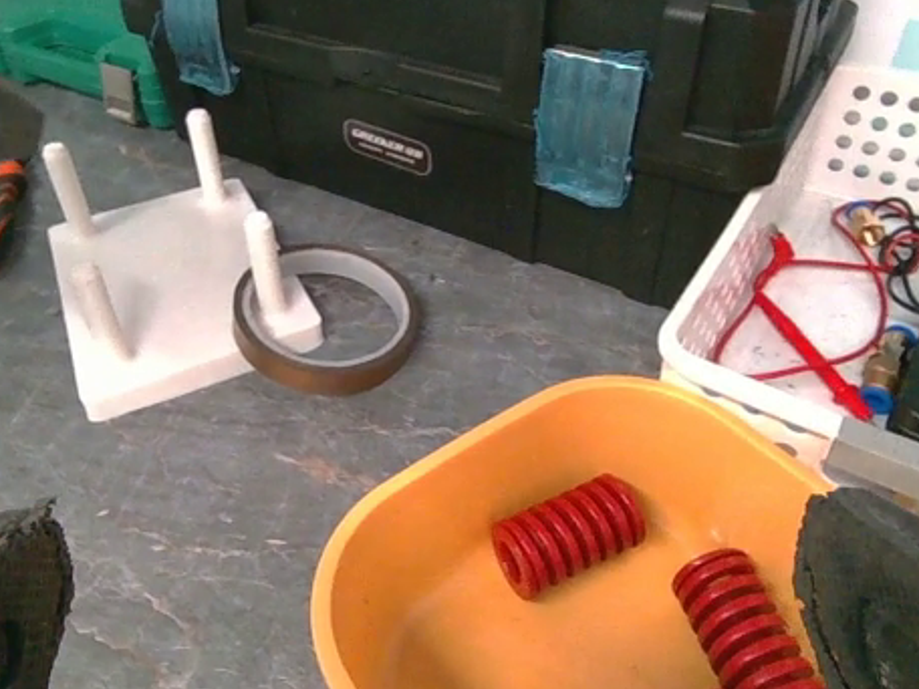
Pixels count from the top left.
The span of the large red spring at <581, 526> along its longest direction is six centimetres.
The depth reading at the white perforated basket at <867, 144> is forty-six centimetres.
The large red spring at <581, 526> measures three centimetres across.
